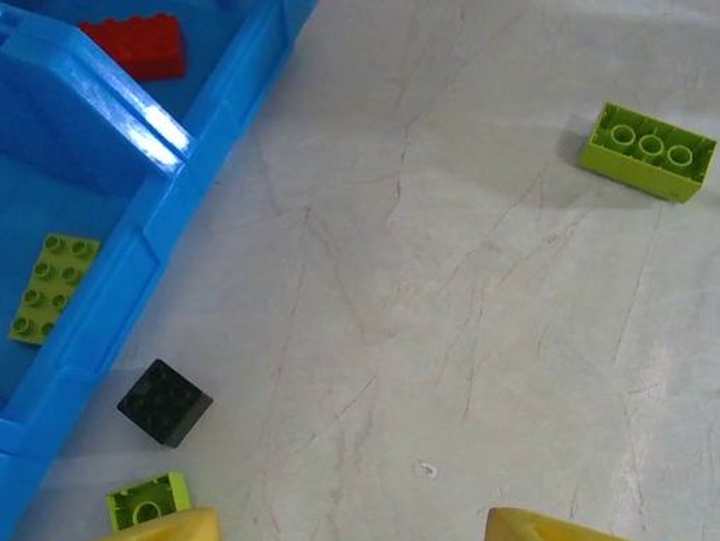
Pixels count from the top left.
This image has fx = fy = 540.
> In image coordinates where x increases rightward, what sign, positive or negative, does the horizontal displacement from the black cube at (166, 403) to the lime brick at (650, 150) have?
positive
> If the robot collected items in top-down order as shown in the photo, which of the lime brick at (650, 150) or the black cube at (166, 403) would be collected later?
the black cube
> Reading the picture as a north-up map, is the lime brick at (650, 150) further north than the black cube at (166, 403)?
yes
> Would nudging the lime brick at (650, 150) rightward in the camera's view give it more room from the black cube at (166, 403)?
yes
